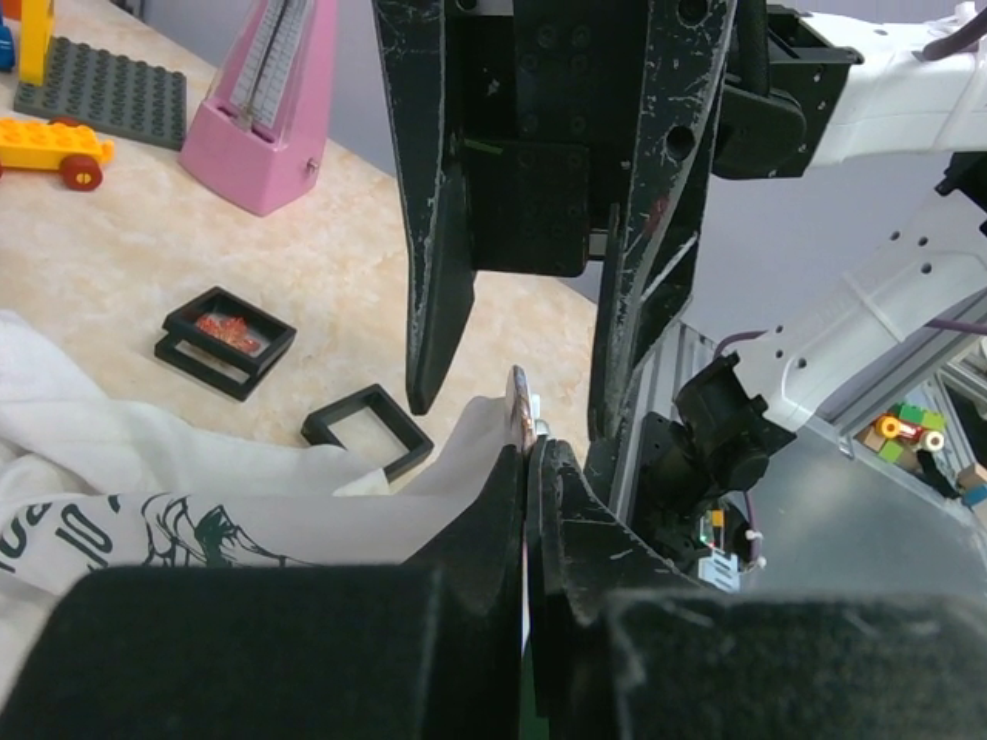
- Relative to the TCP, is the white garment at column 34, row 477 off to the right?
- no
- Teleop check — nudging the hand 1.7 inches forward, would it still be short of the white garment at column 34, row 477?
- yes
